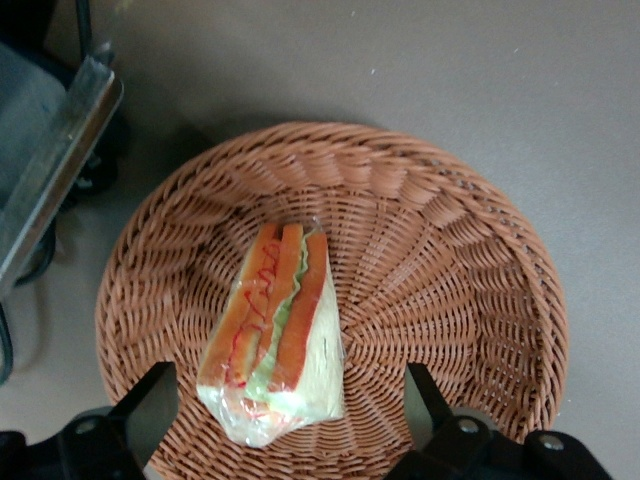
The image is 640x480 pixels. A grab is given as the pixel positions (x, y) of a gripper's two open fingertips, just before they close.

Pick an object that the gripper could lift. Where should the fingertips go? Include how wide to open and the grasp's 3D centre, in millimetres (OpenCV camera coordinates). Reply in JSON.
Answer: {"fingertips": [[187, 361], [341, 356]], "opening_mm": 75, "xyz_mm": [-28, 54, 185]}

